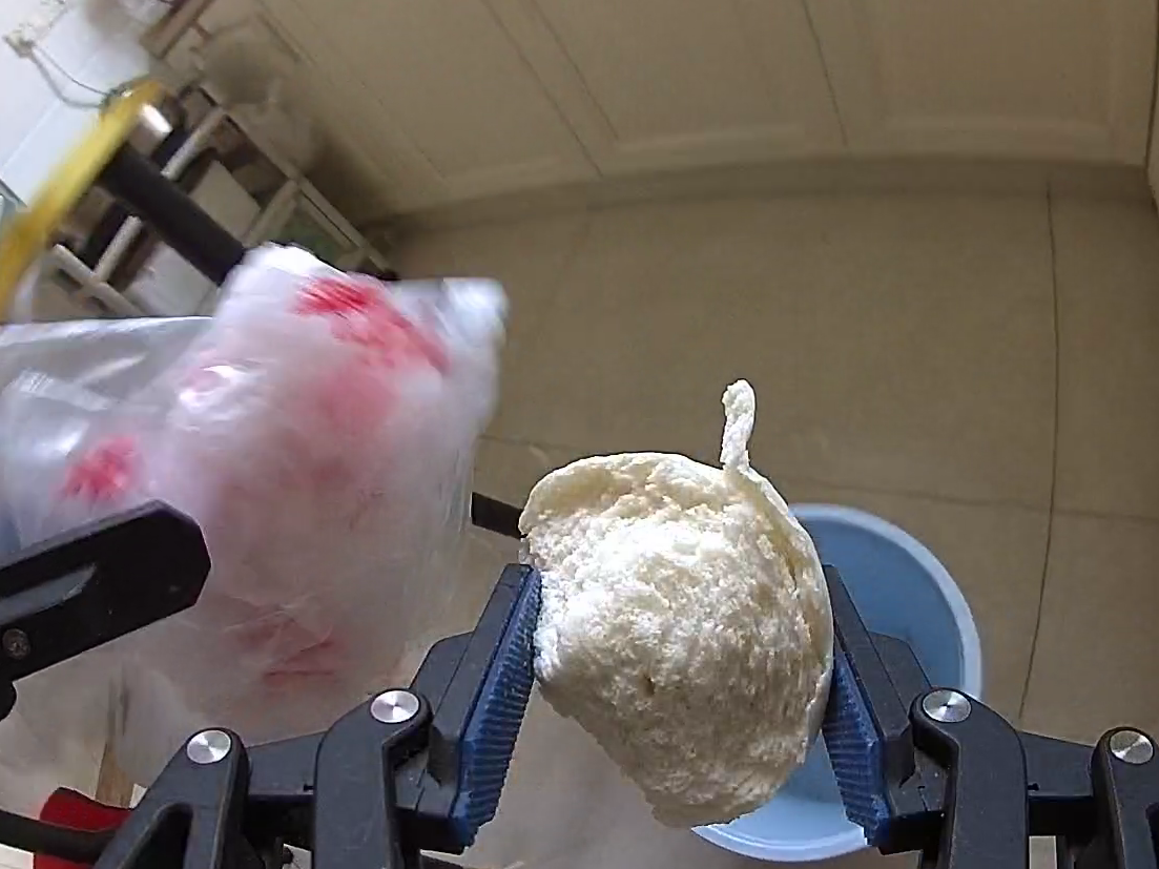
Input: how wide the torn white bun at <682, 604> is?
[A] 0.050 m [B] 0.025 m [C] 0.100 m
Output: [A]
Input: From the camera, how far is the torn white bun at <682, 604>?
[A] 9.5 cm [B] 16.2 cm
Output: [A]
